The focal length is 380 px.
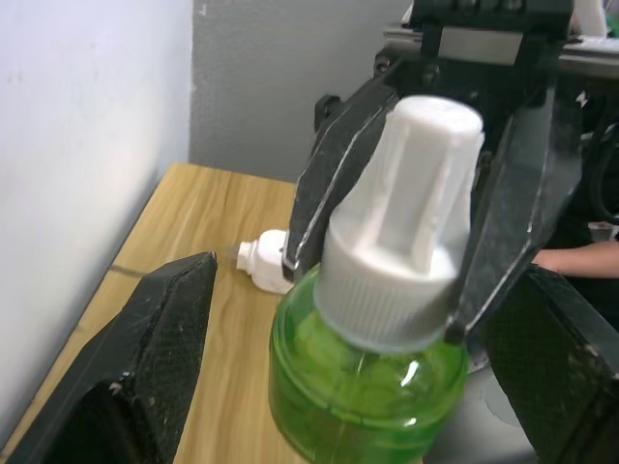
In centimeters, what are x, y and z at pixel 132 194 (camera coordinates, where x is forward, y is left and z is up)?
(41.9, 19.3, 4.0)

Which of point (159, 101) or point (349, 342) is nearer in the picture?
point (349, 342)

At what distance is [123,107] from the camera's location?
0.37m

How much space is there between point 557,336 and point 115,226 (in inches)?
15.56

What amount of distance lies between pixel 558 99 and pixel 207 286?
0.10 metres

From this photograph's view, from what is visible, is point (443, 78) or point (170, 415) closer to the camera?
point (170, 415)

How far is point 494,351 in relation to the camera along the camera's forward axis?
7.4cm

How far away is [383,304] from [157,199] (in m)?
0.45

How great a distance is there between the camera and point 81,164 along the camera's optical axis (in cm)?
30.2

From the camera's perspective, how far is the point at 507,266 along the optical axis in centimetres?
6.9

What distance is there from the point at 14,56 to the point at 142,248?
218 millimetres

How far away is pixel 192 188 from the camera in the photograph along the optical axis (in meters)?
0.51

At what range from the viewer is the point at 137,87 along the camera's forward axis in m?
0.40

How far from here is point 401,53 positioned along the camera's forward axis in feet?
0.40

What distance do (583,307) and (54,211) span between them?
0.31 m

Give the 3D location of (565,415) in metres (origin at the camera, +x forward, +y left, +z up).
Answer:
(0.065, -0.044, -0.032)

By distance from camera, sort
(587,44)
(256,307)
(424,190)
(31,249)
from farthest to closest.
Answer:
1. (256,307)
2. (31,249)
3. (587,44)
4. (424,190)

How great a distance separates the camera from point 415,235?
65mm

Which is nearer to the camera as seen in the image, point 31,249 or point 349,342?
point 349,342

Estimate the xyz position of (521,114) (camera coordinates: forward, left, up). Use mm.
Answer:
(91, -52, 28)

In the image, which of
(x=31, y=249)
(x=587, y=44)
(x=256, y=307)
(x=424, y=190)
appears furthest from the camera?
(x=256, y=307)

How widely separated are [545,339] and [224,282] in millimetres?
345

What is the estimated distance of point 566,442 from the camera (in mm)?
65
